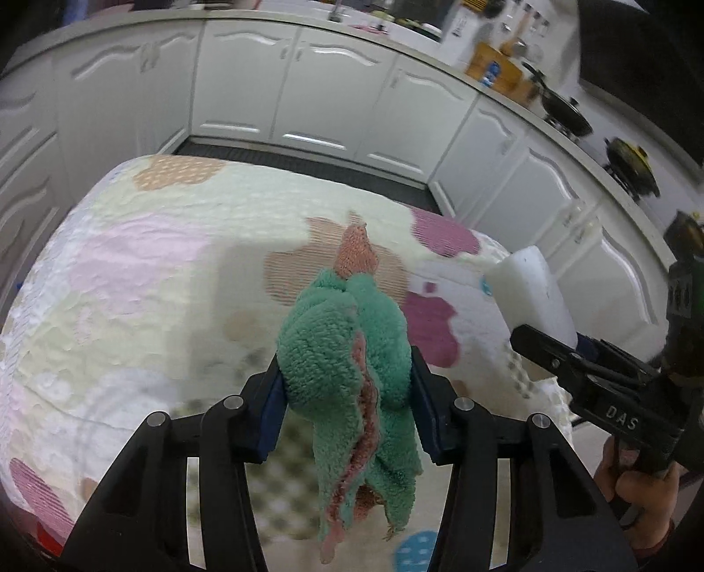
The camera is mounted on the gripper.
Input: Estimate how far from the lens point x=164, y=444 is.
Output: roughly 5.3 cm
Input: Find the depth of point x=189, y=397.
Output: roughly 13.2 cm
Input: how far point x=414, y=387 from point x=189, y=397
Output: roughly 12.8 cm
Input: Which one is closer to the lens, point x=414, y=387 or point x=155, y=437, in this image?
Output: point x=155, y=437
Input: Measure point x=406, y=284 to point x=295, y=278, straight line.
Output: roughly 10.0 cm
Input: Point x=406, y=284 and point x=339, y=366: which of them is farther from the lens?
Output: point x=406, y=284
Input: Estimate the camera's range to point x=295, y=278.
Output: roughly 20.9 cm
